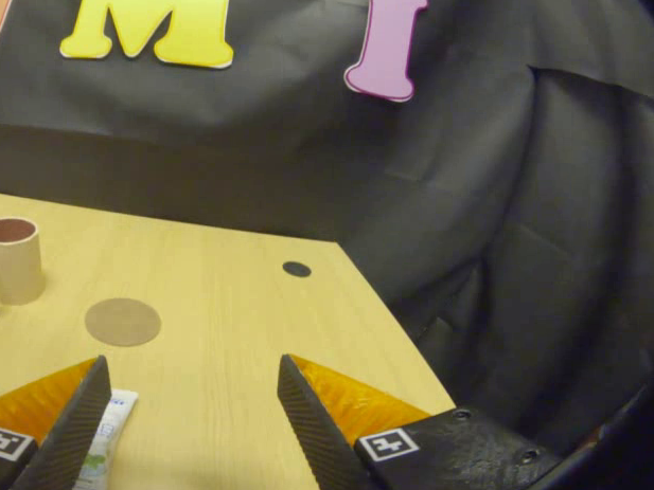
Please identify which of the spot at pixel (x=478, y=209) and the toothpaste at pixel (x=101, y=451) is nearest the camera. the toothpaste at pixel (x=101, y=451)
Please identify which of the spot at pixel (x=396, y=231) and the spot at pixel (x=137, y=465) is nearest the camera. the spot at pixel (x=137, y=465)
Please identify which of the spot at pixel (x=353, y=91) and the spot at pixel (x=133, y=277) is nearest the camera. the spot at pixel (x=133, y=277)
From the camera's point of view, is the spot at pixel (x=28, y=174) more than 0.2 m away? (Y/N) Y
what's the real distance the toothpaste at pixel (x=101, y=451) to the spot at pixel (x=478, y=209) 0.878 m
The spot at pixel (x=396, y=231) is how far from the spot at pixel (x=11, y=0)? 1.064 m
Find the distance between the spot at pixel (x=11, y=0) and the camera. 0.282 m
